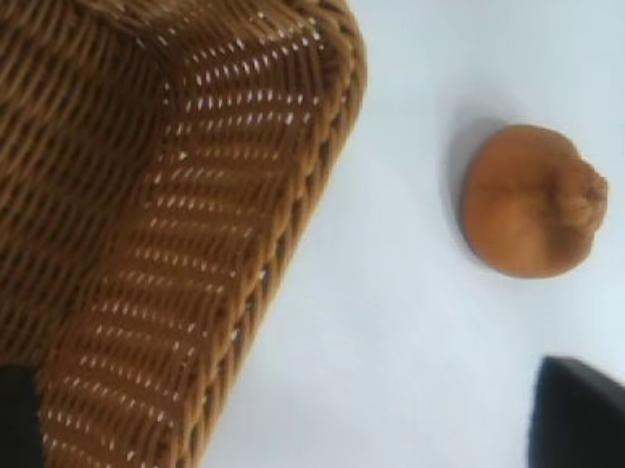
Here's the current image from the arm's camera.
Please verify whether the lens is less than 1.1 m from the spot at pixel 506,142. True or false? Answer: True.
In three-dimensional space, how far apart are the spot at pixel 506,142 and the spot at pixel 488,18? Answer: 0.073 m.
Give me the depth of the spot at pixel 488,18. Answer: 0.476 m.
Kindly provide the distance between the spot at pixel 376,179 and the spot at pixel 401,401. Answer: 0.121 m.
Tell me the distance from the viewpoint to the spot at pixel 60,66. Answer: 0.320 m.
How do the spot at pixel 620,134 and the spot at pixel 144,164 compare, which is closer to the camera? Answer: The spot at pixel 144,164.
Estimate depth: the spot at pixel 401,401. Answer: 0.450 m.
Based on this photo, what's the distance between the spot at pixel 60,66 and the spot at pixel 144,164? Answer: 0.050 m.
